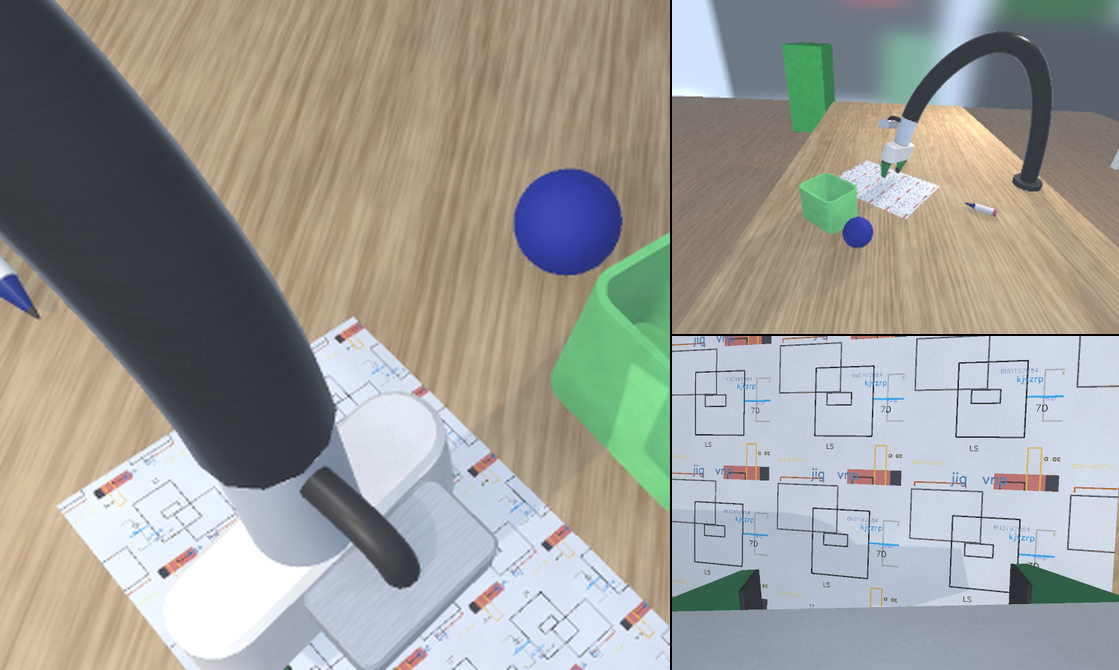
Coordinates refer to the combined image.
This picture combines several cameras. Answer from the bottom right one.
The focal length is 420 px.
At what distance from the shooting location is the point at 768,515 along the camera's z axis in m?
0.178

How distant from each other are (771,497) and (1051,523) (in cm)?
11.1

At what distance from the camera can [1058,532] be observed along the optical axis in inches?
6.03

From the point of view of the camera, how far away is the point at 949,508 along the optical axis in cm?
16.1

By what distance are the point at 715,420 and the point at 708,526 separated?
0.047 meters

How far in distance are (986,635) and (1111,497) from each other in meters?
0.101

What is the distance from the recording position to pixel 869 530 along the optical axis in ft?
0.553

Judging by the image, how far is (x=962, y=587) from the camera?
0.162 metres

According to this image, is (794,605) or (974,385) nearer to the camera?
(974,385)

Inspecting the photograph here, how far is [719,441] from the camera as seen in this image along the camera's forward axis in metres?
0.181

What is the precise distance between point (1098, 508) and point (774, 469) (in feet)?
0.410

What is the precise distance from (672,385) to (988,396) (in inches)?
5.39

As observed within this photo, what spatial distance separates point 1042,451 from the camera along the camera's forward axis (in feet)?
0.500

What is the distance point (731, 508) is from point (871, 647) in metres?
0.135

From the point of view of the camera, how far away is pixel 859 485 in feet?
0.552

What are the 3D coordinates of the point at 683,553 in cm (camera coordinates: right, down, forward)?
(-9.6, 2.3, 18.9)

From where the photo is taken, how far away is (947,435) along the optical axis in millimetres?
160

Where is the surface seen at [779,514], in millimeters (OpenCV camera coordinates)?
(-49, 5, 177)

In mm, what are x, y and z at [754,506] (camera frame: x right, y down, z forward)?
(-60, 1, 179)
